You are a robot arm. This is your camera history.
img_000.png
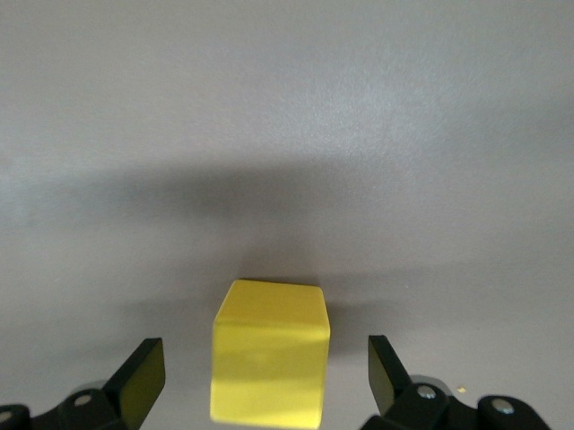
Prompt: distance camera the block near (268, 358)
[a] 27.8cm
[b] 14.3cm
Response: [b] 14.3cm

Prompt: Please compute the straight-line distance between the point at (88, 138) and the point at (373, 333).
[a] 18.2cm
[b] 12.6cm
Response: [a] 18.2cm

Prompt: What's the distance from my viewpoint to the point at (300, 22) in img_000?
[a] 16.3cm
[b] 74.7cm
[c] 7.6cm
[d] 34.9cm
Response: [a] 16.3cm

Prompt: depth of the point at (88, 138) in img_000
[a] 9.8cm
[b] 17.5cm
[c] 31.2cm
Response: [b] 17.5cm

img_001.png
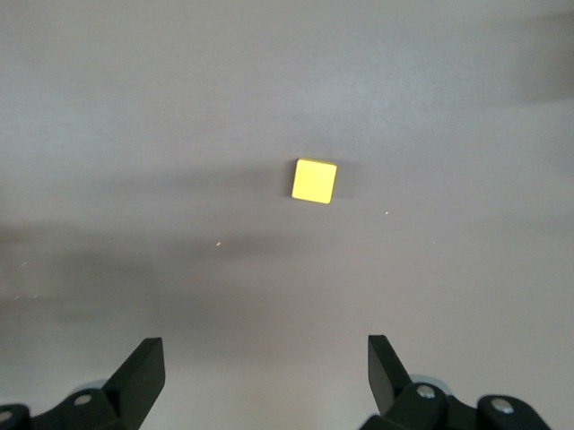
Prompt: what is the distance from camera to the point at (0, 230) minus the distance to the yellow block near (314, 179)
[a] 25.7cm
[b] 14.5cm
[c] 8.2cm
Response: [c] 8.2cm

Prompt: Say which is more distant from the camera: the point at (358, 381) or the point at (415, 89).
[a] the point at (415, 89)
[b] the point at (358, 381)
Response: [b] the point at (358, 381)

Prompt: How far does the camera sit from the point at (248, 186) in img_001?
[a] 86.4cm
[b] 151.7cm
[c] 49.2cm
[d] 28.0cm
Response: [c] 49.2cm

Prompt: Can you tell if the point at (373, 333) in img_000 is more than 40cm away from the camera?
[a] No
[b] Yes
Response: [a] No

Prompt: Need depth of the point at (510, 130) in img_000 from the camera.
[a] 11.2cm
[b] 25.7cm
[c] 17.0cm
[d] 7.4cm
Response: [c] 17.0cm

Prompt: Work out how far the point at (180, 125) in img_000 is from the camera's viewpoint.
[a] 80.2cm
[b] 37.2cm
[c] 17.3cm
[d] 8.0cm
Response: [c] 17.3cm

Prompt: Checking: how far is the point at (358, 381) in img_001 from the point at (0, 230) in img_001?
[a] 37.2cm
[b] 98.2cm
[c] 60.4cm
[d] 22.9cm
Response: [c] 60.4cm

